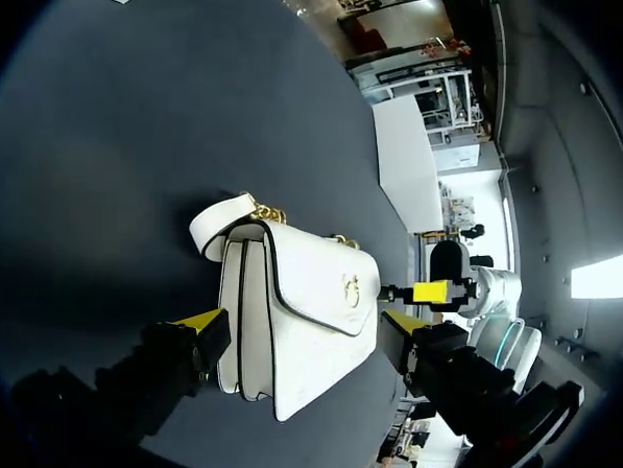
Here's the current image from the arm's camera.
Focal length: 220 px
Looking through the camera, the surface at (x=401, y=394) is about 0.739 m away.
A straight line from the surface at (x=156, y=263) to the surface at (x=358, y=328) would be 0.192 m long.
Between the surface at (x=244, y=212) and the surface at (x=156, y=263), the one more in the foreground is the surface at (x=156, y=263).
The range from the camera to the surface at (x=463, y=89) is 2.091 m.
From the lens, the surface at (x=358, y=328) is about 0.209 m away.
